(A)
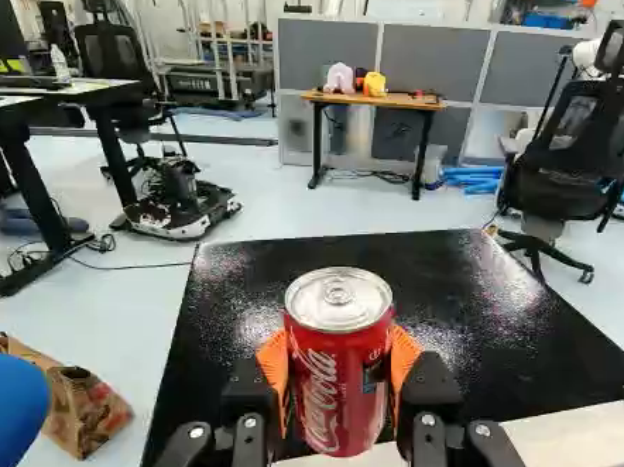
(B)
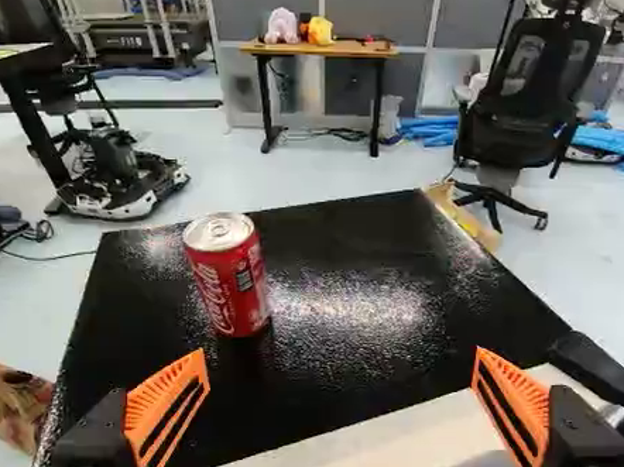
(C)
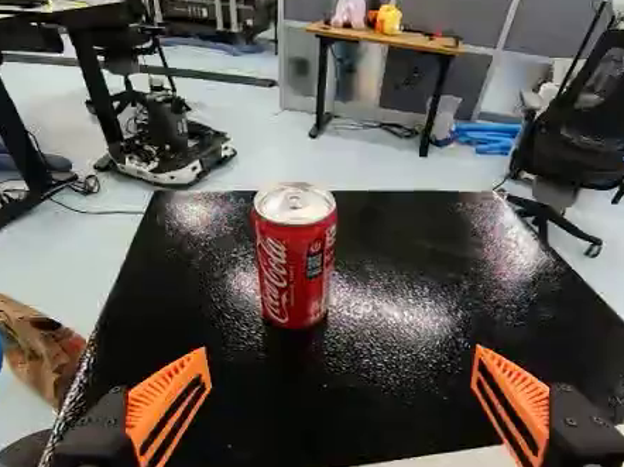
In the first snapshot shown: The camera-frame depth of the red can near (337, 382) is 16.7 cm.
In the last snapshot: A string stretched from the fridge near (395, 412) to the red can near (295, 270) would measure 12.2 cm.
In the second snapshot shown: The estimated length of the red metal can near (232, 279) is 11.4 cm.
